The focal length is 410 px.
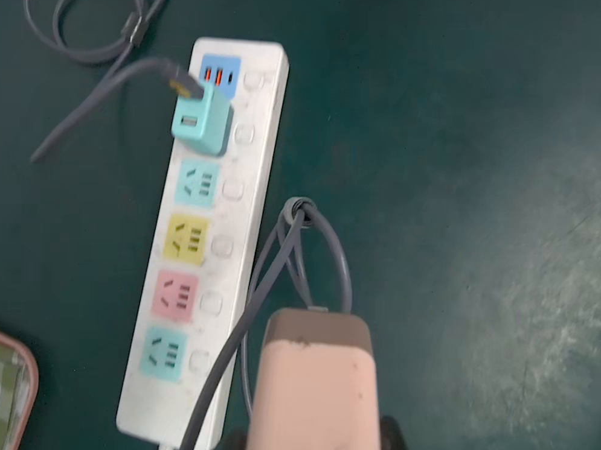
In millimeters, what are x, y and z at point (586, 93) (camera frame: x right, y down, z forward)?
(208, -90, 305)

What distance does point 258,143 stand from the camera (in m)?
0.312

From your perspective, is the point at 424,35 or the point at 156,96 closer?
the point at 424,35

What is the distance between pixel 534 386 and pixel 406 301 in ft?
0.326

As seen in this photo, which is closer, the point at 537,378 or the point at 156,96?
the point at 537,378

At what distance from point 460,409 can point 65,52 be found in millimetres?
451

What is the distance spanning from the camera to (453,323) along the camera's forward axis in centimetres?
30.0

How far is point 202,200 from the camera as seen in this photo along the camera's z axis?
0.314m

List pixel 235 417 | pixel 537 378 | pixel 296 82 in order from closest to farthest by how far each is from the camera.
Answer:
pixel 537 378, pixel 235 417, pixel 296 82

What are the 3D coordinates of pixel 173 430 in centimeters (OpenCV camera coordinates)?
(-9.4, 14.2, 29.6)

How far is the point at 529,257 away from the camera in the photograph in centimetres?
29.8

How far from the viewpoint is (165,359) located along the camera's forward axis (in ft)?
0.995

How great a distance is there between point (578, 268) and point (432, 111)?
147mm

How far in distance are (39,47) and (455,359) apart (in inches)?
18.31

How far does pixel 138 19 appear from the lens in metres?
0.369

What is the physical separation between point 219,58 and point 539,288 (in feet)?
0.953

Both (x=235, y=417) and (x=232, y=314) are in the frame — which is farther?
(x=235, y=417)

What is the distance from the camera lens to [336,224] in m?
0.324

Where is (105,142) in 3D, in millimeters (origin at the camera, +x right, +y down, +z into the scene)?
(-182, -72, 370)

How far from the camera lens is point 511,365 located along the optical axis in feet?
0.955

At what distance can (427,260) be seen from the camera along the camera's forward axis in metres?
0.309

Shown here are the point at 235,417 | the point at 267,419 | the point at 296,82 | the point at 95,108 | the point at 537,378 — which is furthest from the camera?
the point at 95,108

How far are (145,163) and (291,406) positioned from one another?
32.3cm
